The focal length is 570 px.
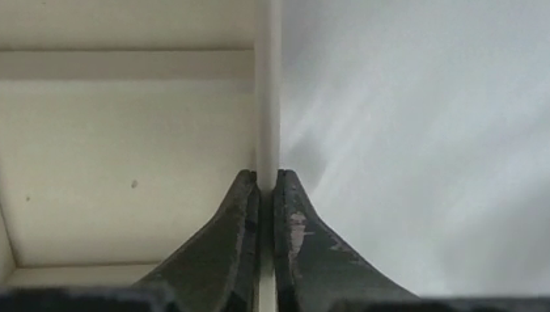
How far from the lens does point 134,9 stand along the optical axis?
0.483ft

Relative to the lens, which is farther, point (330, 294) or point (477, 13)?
point (477, 13)

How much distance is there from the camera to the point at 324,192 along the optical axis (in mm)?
197

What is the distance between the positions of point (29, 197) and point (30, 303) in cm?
15.0

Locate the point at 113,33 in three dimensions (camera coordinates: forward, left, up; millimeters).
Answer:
(150, 44, 33)

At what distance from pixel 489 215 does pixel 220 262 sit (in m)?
0.14

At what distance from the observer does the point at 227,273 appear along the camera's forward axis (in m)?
0.08

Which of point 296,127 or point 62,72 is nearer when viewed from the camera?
point 62,72

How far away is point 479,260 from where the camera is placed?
8.29 inches

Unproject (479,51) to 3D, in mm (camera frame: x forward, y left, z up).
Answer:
(173, -64, 32)

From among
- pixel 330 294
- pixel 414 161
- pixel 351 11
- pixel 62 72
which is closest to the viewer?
pixel 330 294

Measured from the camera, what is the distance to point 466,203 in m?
0.20

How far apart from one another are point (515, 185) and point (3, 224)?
16.8 centimetres

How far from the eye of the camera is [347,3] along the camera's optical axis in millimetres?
166

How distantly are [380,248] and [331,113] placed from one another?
5.7 cm

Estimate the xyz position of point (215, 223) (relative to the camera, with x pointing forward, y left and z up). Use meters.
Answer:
(0.106, 0.011, -0.012)

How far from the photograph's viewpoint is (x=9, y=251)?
0.592 feet

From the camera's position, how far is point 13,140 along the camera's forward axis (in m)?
0.16

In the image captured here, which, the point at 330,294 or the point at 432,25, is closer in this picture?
the point at 330,294

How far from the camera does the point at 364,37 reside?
0.561ft

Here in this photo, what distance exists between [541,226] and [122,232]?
0.476 feet

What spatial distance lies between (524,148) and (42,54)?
0.501ft

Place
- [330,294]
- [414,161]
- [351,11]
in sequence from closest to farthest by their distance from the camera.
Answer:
1. [330,294]
2. [351,11]
3. [414,161]
